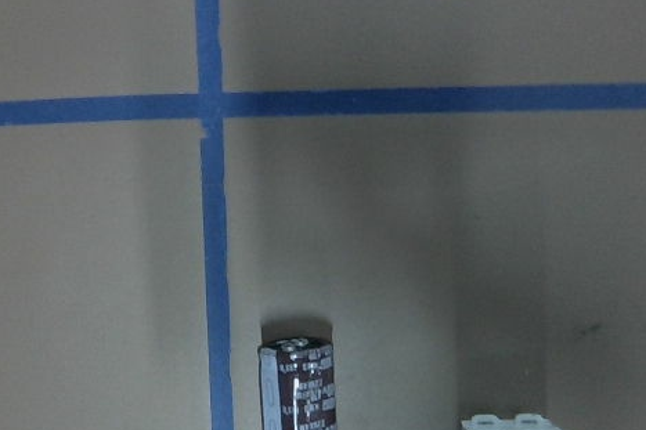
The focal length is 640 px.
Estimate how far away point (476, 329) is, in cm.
26.2
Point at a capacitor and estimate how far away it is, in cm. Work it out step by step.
Position in the image: (299, 412)
Edge pixels: (261, 410), (334, 406)
Size in pixels = sqrt((334 - 261)^2 + (410 - 406)^2) = 73 px
Physical size ≈ 2.9 cm
Depth = focal length * physical size / size in pixels = 640 * 2.9 / 73 = 25.4 cm
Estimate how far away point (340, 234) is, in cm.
26.1
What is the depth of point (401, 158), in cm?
25.4
